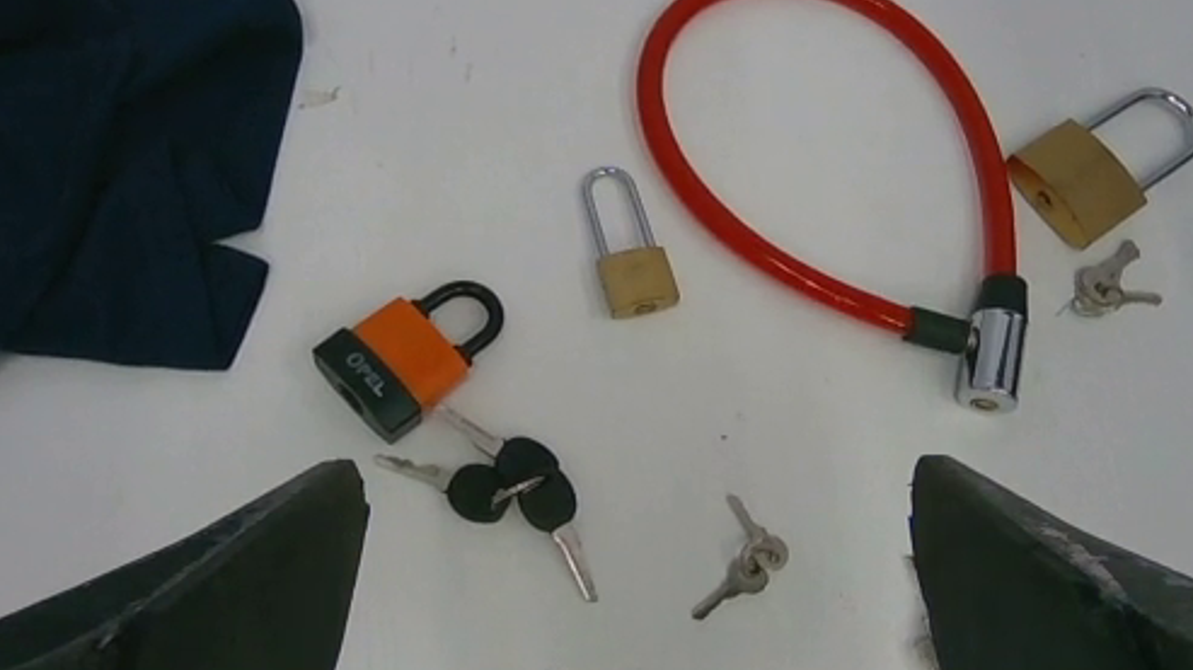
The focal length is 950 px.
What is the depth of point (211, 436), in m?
0.357
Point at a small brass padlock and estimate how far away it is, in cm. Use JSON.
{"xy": [637, 274], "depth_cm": 39.7}
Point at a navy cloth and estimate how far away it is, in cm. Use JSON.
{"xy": [83, 56], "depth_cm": 38.4}
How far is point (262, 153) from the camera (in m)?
0.401
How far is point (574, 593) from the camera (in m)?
0.357
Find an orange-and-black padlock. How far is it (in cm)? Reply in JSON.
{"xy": [395, 364], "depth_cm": 35.7}
